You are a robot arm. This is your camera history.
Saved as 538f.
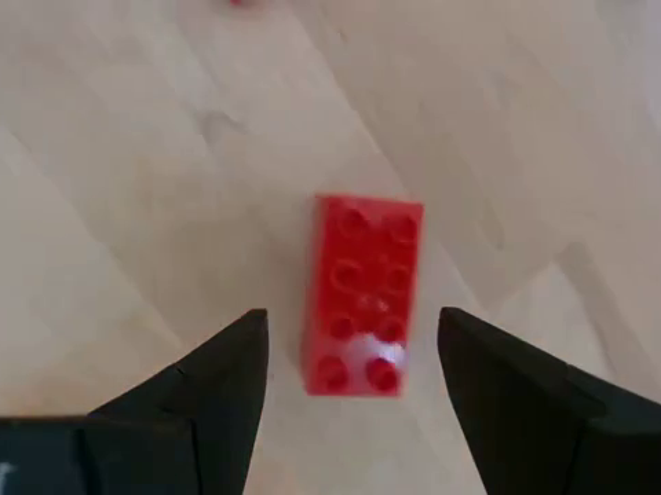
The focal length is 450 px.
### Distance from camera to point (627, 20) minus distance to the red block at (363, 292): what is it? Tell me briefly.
Close to 26 millimeters.

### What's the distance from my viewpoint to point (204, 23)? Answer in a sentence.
It's roughly 122 millimeters from the lens.

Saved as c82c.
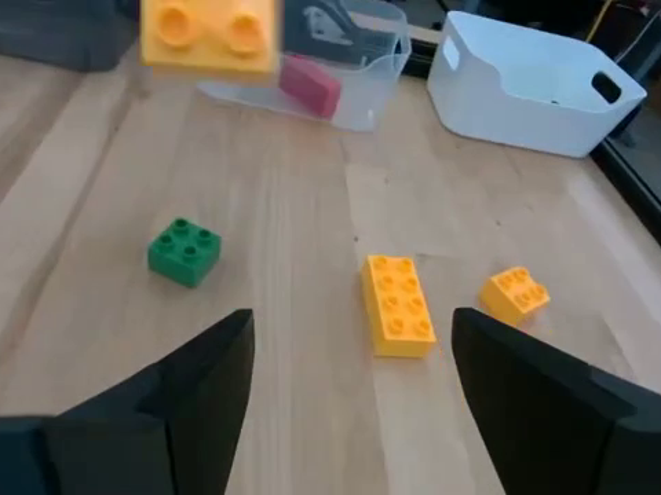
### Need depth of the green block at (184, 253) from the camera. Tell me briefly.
Looks like 242 millimeters.

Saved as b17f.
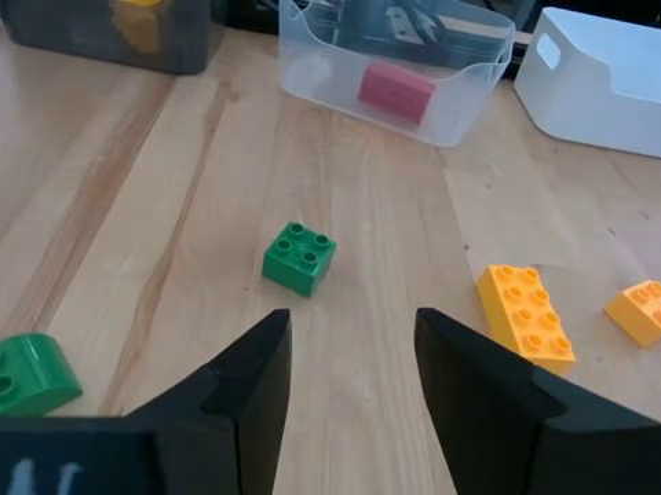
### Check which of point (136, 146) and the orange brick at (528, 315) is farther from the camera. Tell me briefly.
Point (136, 146), by depth.

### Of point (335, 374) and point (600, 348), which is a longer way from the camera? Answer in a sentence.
That's point (600, 348).

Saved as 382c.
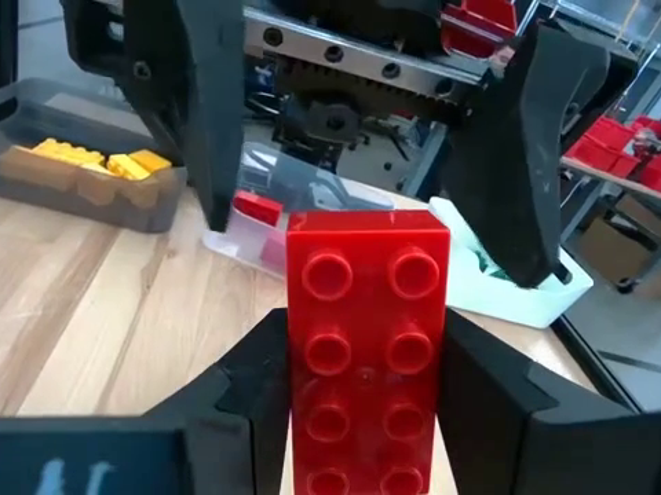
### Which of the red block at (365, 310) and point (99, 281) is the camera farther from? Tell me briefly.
Farther: point (99, 281)

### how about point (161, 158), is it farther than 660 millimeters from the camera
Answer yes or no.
no

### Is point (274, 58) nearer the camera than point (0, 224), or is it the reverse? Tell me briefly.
Point (274, 58), it seems.

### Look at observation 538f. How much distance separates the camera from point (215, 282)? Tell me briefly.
About 134 millimeters from the camera.

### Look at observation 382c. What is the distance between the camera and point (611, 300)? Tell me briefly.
Somewhere near 2966 millimeters.

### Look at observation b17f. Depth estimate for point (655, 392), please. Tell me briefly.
About 243 millimeters.

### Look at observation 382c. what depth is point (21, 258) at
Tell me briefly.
About 339 millimeters.

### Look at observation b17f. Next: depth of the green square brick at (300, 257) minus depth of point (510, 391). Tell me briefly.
About 163 millimeters further away.

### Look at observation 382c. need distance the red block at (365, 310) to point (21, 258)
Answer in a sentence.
That's roughly 354 millimeters.

